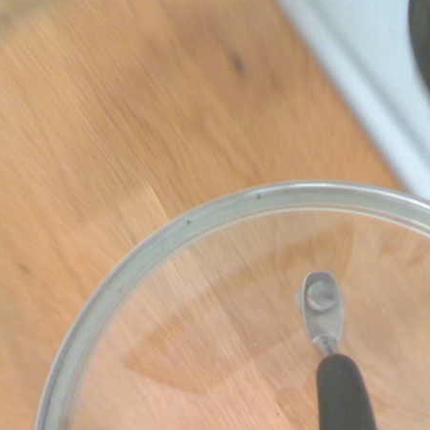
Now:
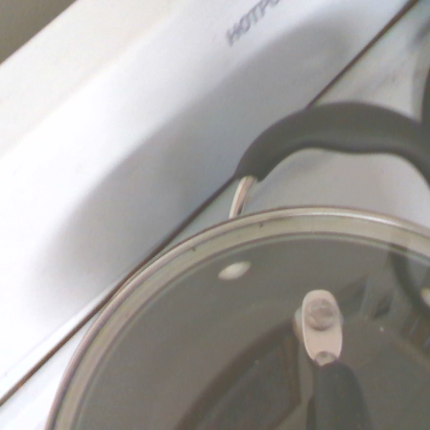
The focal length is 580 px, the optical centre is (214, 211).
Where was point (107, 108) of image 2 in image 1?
out of view
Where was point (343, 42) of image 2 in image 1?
out of view
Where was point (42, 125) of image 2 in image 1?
out of view
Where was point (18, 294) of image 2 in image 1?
out of view
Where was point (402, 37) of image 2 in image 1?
out of view
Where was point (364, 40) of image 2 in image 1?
out of view
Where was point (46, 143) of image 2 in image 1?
out of view
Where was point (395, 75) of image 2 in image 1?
out of view
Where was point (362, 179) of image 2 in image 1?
out of view
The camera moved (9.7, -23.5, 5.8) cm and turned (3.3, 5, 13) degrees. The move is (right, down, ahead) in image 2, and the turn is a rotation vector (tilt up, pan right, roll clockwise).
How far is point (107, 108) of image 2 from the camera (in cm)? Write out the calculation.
Same point in image 1: out of view, so can't triangulate
Depth by eye ≈ 22.0 cm
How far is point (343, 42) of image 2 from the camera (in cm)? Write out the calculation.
Same point in image 1: out of view, so can't triangulate
Depth by eye ≈ 30.2 cm
